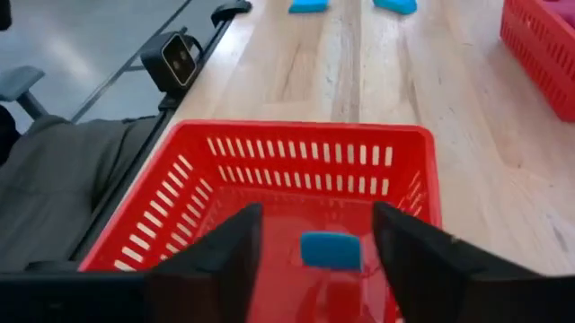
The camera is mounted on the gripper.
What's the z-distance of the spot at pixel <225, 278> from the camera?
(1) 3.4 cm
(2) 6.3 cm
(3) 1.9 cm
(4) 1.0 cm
(2) 6.3 cm
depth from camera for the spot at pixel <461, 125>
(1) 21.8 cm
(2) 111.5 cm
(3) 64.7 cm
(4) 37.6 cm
(1) 21.8 cm
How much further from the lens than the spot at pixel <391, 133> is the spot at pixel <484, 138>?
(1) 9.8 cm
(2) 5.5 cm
(2) 5.5 cm
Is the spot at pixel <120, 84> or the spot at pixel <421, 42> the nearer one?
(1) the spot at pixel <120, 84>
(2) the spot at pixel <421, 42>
(2) the spot at pixel <421, 42>
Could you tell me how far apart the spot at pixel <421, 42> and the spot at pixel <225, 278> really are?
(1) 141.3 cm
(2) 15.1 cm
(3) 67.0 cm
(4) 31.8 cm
(4) 31.8 cm
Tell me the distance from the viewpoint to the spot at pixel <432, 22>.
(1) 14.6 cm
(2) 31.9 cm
(2) 31.9 cm
